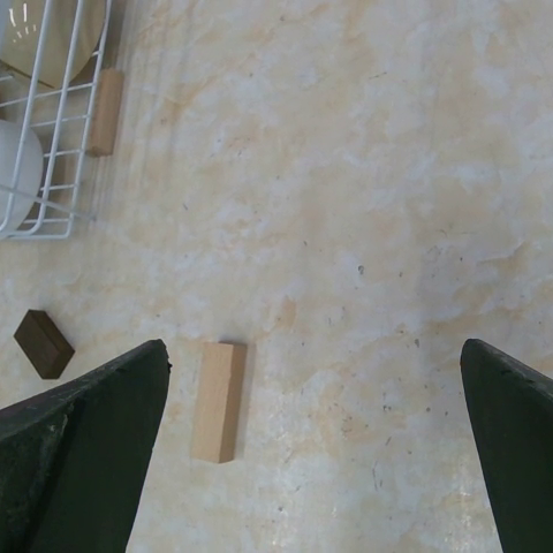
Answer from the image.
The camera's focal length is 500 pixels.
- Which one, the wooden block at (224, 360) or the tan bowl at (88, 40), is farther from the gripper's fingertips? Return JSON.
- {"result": "tan bowl"}
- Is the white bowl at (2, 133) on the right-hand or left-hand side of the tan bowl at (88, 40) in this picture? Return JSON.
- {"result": "left"}
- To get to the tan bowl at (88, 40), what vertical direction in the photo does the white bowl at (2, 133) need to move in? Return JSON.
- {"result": "up"}
